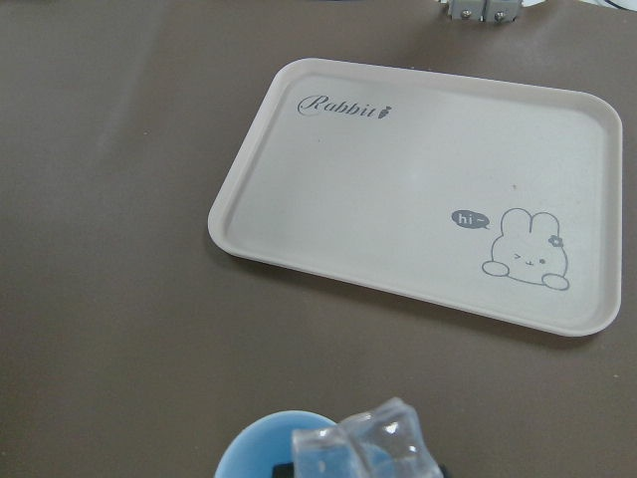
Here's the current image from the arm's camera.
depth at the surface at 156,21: 20.6 inches
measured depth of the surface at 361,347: 12.6 inches
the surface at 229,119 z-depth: 17.3 inches
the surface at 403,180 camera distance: 15.1 inches
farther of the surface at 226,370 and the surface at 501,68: The surface at 501,68
